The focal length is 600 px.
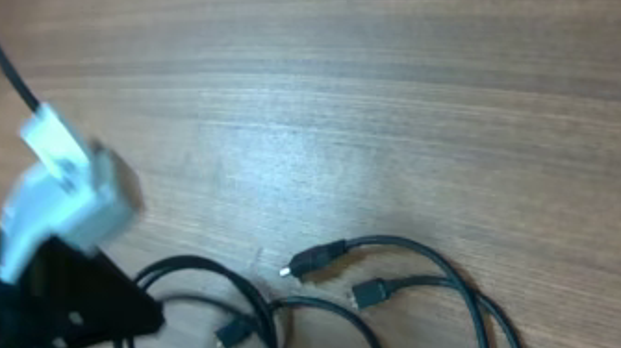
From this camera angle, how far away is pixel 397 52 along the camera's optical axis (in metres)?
0.438

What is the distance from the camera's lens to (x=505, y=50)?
1.303ft

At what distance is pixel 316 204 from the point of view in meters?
0.438

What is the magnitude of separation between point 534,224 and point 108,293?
249 millimetres

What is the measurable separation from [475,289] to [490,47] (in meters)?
0.162

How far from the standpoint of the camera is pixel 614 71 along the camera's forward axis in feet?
1.178

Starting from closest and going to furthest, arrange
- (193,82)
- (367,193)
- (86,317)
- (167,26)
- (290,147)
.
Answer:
(86,317), (367,193), (290,147), (193,82), (167,26)

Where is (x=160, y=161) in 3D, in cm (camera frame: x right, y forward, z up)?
(-13.2, 53.0, 1.1)

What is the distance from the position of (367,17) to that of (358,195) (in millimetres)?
140

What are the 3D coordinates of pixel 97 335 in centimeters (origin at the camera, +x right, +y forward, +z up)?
(-12.1, 33.8, -9.2)

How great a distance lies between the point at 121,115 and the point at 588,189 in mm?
416

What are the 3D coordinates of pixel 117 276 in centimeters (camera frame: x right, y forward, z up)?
(-10.9, 33.9, -5.8)

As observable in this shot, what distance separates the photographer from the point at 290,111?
47.3 cm

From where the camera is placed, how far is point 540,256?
1.153 ft

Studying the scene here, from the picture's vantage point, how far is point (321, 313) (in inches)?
16.19

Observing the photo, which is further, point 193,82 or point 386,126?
point 193,82

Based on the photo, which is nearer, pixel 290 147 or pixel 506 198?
pixel 506 198

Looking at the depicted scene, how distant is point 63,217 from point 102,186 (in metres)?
0.023

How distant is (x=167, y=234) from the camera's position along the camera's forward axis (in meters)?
0.503

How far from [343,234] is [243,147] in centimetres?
12.1

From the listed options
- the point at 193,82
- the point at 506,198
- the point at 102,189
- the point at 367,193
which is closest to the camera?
the point at 102,189

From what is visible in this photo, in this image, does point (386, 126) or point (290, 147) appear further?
point (290, 147)

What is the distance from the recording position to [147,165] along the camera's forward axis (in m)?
0.537
